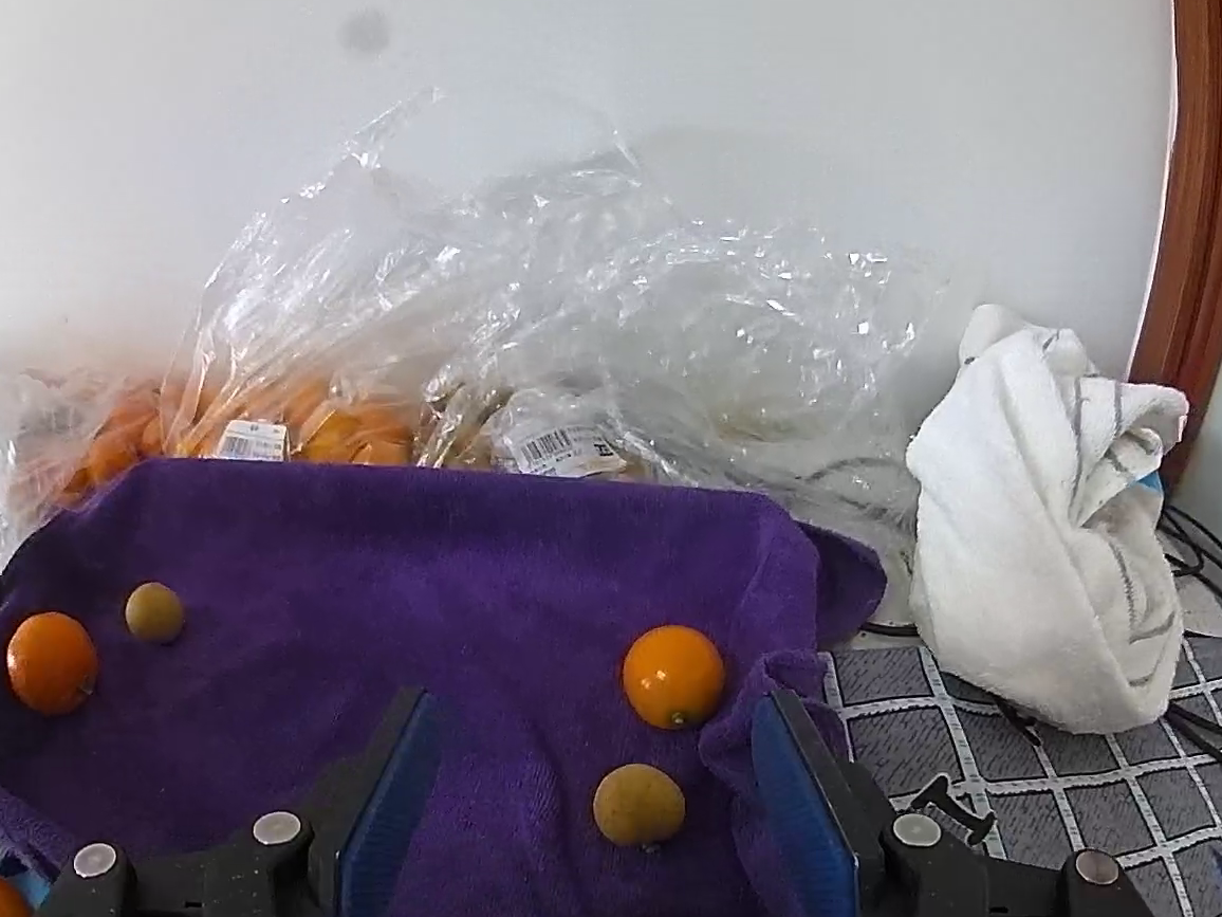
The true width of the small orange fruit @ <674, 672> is 3.3 cm.
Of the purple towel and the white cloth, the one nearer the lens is the white cloth.
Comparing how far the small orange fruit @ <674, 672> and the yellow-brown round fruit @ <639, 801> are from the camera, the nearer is the yellow-brown round fruit.
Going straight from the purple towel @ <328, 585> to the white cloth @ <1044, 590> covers 28.5 cm.
